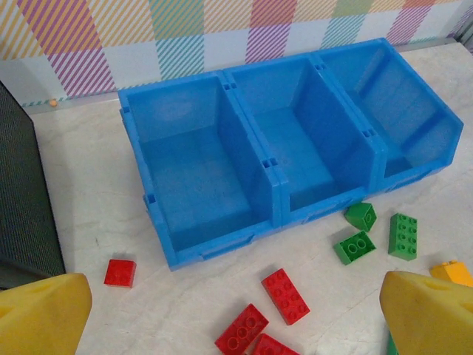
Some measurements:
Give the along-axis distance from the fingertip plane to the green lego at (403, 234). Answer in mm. 279 mm.
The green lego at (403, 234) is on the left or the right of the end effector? Right.
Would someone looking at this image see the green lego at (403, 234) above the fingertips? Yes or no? Yes.
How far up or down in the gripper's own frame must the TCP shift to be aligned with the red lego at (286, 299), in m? Down 0.23 m.
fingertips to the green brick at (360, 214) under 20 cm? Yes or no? No.
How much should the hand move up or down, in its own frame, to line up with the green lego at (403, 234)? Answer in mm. Down 190 mm.
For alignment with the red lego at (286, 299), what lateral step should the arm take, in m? Right 0.07 m.
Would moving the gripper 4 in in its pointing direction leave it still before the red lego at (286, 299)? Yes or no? Yes.
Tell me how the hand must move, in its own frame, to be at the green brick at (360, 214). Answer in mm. Right 191 mm / down 165 mm / forward 295 mm.
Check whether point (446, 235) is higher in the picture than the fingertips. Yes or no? Yes.
